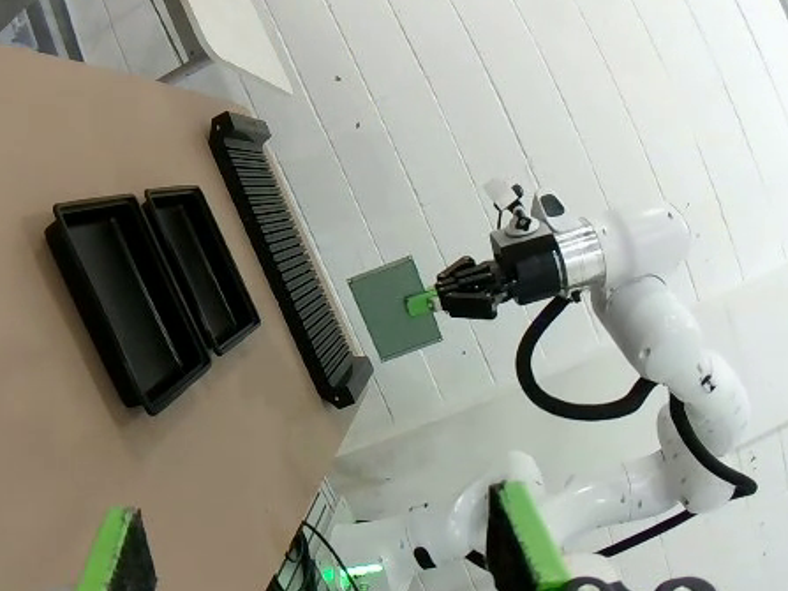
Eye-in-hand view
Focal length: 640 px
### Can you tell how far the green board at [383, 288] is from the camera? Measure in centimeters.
around 71.7 cm

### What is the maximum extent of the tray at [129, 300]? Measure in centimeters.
around 18.8 cm

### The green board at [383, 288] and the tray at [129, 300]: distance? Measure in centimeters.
around 28.5 cm

